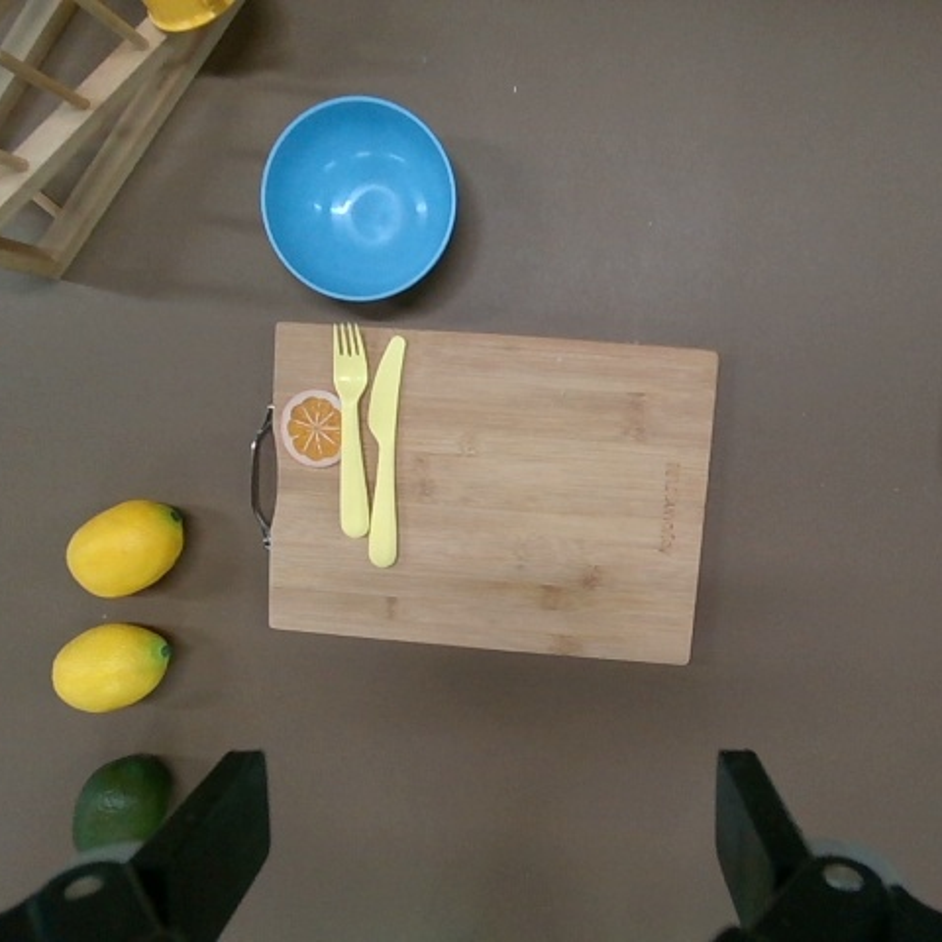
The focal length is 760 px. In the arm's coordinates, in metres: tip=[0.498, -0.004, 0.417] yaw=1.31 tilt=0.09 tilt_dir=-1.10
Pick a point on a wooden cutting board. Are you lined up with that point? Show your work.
Wooden cutting board: at (556, 456)
Spot straight below the gripper: (566, 481)
Offset right in the picture ≈ -0.007 m
Offset up in the picture ≈ 0.019 m
Picture right, in the arm's axes = (cos(yaw), sin(yaw)) = (cos(1.31), sin(1.31)) = (0.258, 0.966)
Picture up, in the arm's axes = (-sin(yaw), cos(yaw)) = (-0.966, 0.258)
Move = offset right · picture right + offset up · picture up = -0.007 · (0.258, 0.966) + 0.019 · (-0.966, 0.258) = (-0.020, -0.002) m
Goal = tip + move = (0.498, -0.004) + (-0.020, -0.002) = (0.478, -0.006) m
Distance to move = √((-0.020)² + (-0.002)²) = 0.02010 m
Lined up (within 0.02 m)? 0.02010 ≥ 0.02, so no
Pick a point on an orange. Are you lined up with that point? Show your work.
Orange: at (311, 413)
Spot straight below the gripper: (566, 481)
Offset right in the picture ≈ -0.190 m
Offset up in the picture ≈ 0.053 m
Picture right, in the arm's axes = (cos(yaw), sin(yaw)) = (cos(1.31), sin(1.31)) = (0.258, 0.966)
Picture up, in the arm's axes = (-sin(yaw), cos(yaw)) = (-0.966, 0.258)
Move = offset right · picture right + offset up · picture up = -0.190 · (0.258, 0.966) + 0.053 · (-0.966, 0.258) = (-0.100, -0.170) m
Goal = tip + move = (0.498, -0.004) + (-0.100, -0.170) = (0.398, -0.174) m
Distance to move = √((-0.100)² + (-0.170)²) = 0.197 m
Lined up (within 0.02 m)? 0.197 ≥ 0.02, so no
